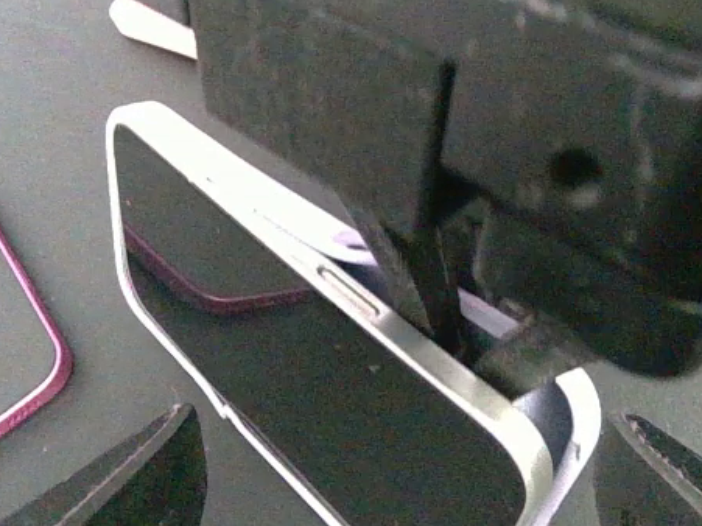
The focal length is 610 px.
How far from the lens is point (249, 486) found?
0.176 meters

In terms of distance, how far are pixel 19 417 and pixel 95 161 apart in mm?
112

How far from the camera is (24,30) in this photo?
0.336 meters

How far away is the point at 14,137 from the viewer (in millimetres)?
284

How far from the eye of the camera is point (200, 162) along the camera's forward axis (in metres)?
0.149

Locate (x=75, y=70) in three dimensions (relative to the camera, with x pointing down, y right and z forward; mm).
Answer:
(-95, -135, 305)

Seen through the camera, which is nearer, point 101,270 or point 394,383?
point 394,383

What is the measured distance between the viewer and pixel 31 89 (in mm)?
303

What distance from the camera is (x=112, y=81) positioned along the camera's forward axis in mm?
294

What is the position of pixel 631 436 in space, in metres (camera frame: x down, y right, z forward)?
(0.024, 0.039, 0.082)

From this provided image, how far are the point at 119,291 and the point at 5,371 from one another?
0.042m

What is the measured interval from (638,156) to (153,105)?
15.7 cm

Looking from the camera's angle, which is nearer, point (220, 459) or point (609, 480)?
point (609, 480)

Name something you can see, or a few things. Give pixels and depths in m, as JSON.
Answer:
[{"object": "phone", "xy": [332, 405], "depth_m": 0.140}]

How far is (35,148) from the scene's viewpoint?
277mm

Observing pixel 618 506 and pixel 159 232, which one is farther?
pixel 159 232

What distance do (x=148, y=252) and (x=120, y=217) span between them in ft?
0.048

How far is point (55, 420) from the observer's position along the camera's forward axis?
0.200 meters
